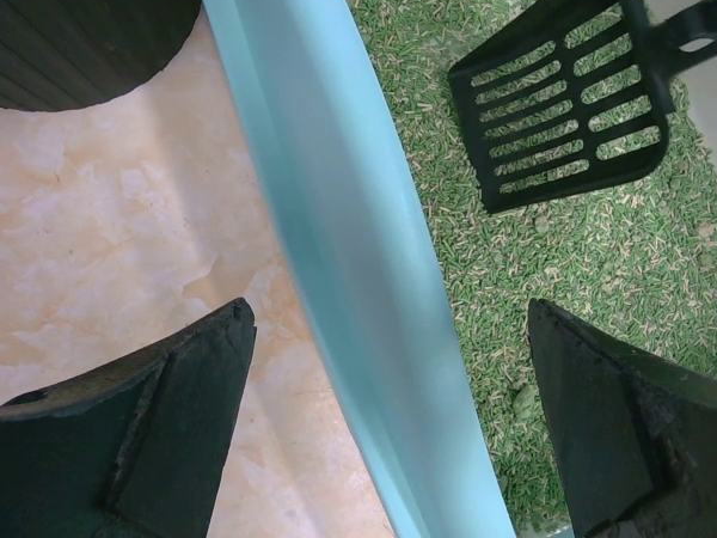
What's the camera's distance to the green litter? Roughly is fine.
32 centimetres
You're trying to reach the green litter. Move left or right?
Right
